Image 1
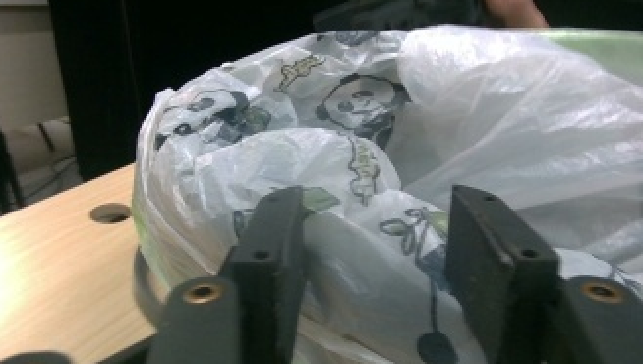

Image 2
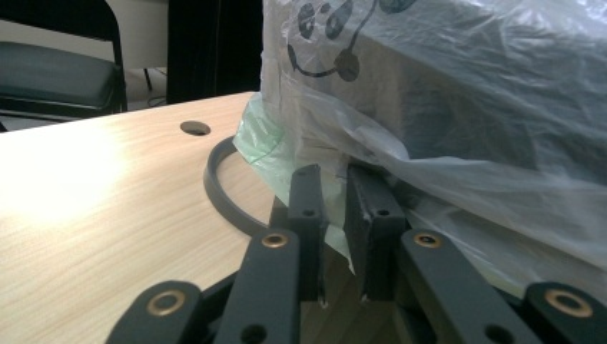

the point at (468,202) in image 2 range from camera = 0.3 feet
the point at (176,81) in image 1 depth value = 5.3 feet
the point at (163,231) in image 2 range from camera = 1.1 feet
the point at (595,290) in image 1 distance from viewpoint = 0.2 feet
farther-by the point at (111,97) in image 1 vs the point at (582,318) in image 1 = 4.8 feet
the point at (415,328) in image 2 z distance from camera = 0.2 feet
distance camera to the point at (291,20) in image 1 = 4.4 feet
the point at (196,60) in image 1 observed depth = 5.1 feet
